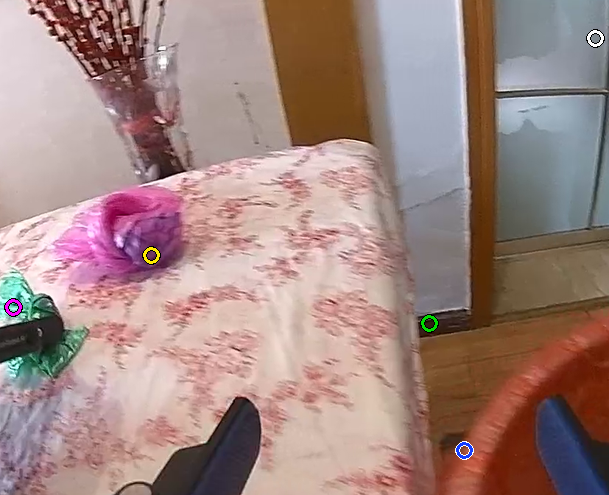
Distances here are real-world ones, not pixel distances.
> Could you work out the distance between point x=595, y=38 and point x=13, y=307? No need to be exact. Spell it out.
One hundred thirty-seven centimetres.
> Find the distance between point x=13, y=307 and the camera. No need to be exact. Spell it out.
Thirty-one centimetres.
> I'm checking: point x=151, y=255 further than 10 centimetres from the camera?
Yes.
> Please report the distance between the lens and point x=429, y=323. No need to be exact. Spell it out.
One hundred eighteen centimetres.
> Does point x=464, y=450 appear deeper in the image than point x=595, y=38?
No.
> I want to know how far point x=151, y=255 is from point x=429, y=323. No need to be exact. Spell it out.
Ninety-eight centimetres.
